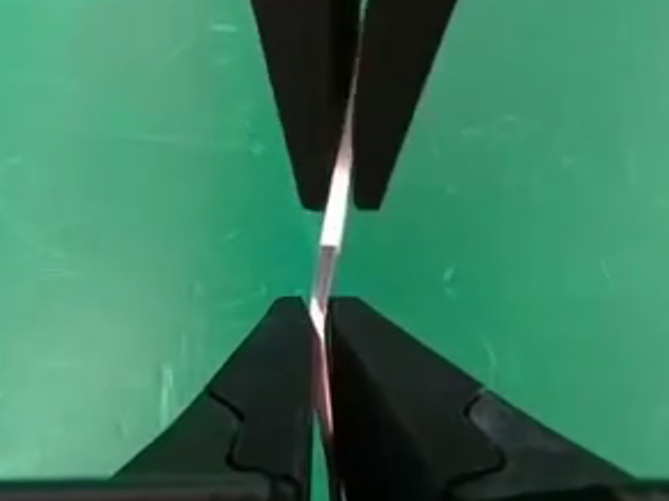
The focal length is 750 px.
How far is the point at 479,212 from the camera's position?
18.8 centimetres

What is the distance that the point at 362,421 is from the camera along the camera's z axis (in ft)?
0.283

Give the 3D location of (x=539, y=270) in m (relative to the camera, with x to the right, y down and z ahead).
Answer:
(0.048, 0.004, 0.185)

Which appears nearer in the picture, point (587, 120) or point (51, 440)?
point (51, 440)

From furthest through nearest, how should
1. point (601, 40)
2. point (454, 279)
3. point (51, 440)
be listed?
point (601, 40) > point (454, 279) > point (51, 440)

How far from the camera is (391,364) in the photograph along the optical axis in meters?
0.084

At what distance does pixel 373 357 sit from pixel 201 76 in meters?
0.125

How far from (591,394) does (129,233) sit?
113 mm

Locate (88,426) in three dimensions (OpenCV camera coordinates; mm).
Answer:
(-54, 39, 162)

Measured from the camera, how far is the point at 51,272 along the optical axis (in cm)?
17.1

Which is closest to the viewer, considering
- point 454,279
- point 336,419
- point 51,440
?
point 336,419

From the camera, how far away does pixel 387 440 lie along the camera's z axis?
0.076 metres

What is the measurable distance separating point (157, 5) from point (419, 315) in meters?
0.107

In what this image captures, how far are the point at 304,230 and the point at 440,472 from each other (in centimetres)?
12.1

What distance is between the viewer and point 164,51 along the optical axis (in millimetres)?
192

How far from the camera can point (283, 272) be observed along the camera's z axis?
0.178 meters

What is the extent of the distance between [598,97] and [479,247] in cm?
5.5

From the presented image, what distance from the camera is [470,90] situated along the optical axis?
0.198 metres

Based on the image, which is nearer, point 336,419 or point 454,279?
point 336,419

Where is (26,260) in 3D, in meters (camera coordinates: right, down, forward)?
(-0.073, 0.003, 0.171)

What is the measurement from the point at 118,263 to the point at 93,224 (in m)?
0.012

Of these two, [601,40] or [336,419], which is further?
[601,40]

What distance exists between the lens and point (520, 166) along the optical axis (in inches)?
7.61
